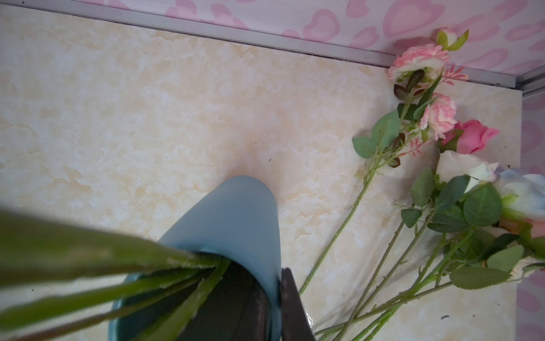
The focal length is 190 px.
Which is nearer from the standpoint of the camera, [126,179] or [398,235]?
[126,179]

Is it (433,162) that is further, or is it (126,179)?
(433,162)

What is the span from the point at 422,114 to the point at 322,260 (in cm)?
25.2

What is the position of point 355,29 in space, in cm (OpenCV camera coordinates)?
(13.6, -21.2, 30.4)

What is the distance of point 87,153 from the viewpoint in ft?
0.925

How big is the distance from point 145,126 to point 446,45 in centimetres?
46.3

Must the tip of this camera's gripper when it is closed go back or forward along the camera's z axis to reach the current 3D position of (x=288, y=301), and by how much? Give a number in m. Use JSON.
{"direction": "back", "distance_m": 0.023}

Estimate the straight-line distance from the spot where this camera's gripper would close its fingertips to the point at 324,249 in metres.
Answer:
0.232

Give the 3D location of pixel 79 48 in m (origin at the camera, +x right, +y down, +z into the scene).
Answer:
(-0.290, -0.175, 0.290)

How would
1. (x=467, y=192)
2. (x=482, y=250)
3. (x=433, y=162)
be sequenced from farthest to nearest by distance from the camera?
(x=433, y=162) → (x=467, y=192) → (x=482, y=250)

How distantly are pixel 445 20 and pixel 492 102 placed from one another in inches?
6.98

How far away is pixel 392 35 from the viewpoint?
308 mm

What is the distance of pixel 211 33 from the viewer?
1.020 feet

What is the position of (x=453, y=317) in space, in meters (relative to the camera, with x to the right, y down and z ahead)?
(0.300, 0.224, 0.311)

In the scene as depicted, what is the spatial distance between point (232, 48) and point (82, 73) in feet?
0.749

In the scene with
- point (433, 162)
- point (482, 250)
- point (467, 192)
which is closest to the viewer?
point (482, 250)

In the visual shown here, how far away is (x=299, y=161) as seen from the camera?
1.001ft

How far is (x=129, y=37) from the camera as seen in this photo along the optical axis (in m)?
0.296

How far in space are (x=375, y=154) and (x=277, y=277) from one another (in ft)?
0.851

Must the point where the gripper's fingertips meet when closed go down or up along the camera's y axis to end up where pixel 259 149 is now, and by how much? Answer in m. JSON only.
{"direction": "up", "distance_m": 0.083}

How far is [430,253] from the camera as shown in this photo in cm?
31.3

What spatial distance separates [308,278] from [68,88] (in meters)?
0.451

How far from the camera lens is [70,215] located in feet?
0.905

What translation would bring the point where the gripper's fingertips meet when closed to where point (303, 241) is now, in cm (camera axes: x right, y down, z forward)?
(5.2, 5.3, 20.4)

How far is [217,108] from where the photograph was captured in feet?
0.984

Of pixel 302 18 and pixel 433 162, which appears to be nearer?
pixel 302 18

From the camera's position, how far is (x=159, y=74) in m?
0.296
